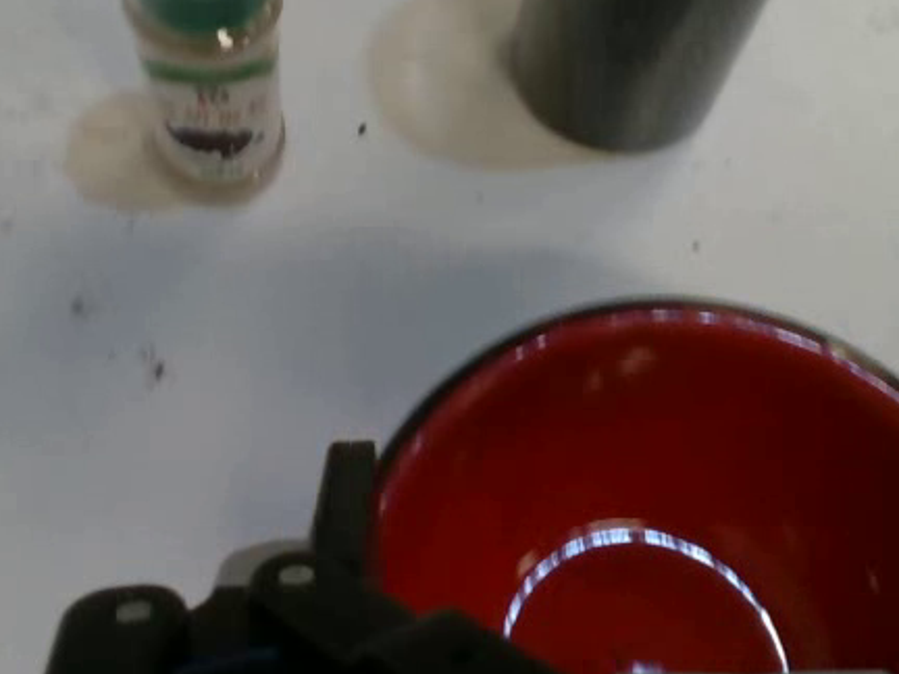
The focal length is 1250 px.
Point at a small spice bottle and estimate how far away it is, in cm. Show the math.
Position in the image: (200, 32)
Edges: (128, 17), (280, 15)
Size in the image = √((280 − 128)² + (17 − 15)²) = 152 px
Actual size ≈ 3.6 cm
Distance = focal length × actual size / size in the image = 1250 × 3.6 / 152 = 29.6 cm
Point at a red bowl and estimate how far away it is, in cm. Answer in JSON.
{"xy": [687, 408], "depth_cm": 30.6}
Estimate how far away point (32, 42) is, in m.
0.384
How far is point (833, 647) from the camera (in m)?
0.310
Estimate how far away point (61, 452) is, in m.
0.331
